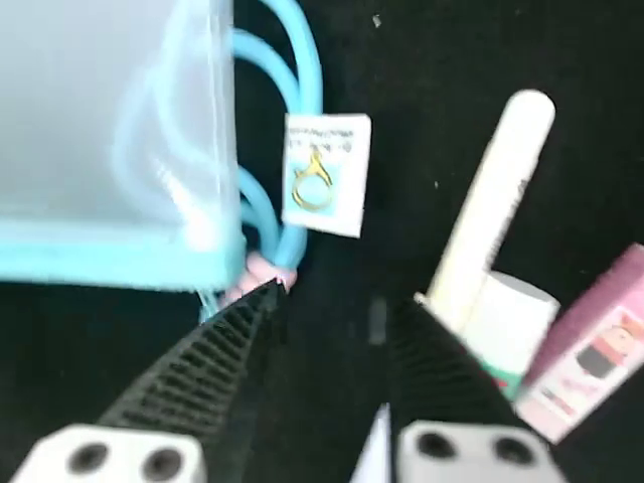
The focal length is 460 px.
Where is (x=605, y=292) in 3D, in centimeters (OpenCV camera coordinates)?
(8.1, 1.6, 12.8)

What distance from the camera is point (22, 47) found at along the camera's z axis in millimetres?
143

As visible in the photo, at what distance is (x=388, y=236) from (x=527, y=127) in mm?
48

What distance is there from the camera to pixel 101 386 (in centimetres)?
16.5

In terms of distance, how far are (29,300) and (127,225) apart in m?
0.050

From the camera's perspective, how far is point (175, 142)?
5.58 inches

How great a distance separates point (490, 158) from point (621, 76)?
41mm

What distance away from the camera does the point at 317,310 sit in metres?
0.149

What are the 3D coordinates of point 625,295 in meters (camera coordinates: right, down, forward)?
(0.081, 0.016, 0.121)

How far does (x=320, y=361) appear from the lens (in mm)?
153

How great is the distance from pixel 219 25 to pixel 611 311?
134 mm

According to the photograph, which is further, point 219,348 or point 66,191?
point 66,191

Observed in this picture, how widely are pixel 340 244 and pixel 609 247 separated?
7.8 centimetres

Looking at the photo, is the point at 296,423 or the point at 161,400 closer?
the point at 161,400

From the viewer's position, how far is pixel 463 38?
12.7 cm

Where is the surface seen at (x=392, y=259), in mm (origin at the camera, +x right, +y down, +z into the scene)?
(24, 7, 142)

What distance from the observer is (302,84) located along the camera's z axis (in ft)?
0.419

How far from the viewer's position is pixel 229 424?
90mm

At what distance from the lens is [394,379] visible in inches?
3.72

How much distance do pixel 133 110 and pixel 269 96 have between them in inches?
1.69
